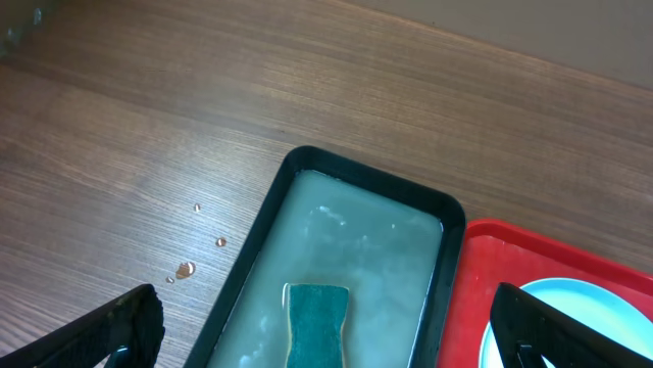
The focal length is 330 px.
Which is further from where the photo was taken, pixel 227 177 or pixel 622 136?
pixel 622 136

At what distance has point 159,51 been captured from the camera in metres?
0.439

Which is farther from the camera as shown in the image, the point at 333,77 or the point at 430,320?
the point at 333,77

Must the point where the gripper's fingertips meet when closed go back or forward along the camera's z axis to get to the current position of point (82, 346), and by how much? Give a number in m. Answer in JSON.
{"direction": "back", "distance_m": 0.029}

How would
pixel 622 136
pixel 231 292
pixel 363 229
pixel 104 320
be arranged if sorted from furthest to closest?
pixel 622 136 → pixel 363 229 → pixel 231 292 → pixel 104 320

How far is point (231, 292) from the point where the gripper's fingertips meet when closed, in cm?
22.8

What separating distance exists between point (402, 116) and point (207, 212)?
25.7 centimetres

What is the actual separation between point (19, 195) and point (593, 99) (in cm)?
70.0

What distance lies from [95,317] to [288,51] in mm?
431

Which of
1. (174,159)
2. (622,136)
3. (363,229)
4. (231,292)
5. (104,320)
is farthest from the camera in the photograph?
(622,136)

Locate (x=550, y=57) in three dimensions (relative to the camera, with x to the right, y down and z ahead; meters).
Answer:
(0.314, -0.178, 0.460)

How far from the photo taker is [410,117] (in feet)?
1.356

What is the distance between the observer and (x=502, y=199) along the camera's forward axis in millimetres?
372

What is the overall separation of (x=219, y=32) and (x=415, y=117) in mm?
293

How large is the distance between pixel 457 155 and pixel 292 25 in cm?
29.2

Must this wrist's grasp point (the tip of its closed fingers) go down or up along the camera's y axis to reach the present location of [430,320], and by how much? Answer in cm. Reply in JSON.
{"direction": "down", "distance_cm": 9.0}

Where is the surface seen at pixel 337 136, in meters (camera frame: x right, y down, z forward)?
(0.012, -0.058, 0.397)

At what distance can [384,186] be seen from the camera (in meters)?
0.350

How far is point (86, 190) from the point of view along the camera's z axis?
0.356 metres

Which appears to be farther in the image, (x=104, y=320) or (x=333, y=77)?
(x=333, y=77)

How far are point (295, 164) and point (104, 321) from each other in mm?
286

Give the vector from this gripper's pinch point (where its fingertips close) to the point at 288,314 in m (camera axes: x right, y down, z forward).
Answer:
(-0.035, 0.088, 0.216)

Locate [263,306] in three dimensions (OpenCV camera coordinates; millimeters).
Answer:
(-60, 115, 314)

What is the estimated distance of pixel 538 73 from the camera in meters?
0.452

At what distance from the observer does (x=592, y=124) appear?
42.0 centimetres

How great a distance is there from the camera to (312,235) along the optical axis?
343mm

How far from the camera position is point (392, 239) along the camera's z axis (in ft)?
1.130
